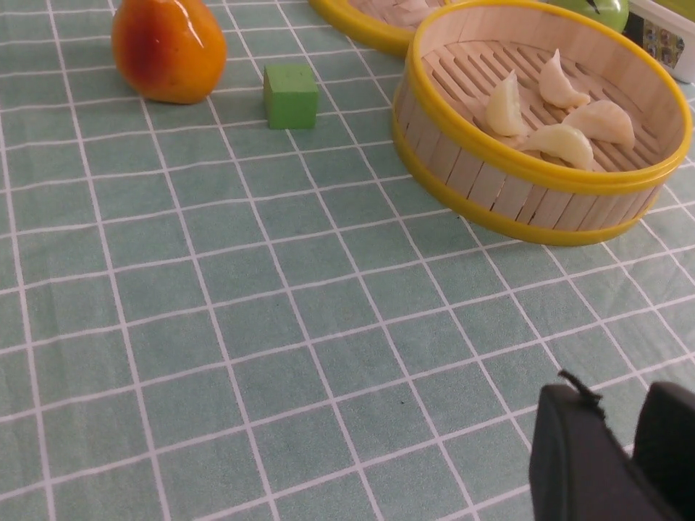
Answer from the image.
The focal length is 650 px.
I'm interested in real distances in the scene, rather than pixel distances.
As the crow flies, the point at (132, 259) to the point at (490, 422) is 22.9 cm.
distance from the point at (656, 102) to the point at (121, 424) is roughly 44.8 cm
The distance between the lens and the point at (132, 259) is 39.2 cm.
The vector from the point at (376, 142) to the point at (563, 62) has a length of 18.0 cm.
From the lens, the point at (376, 142) is about 50.8 cm away.
The estimated depth of the point at (490, 422) from the camera is 36.7 cm.
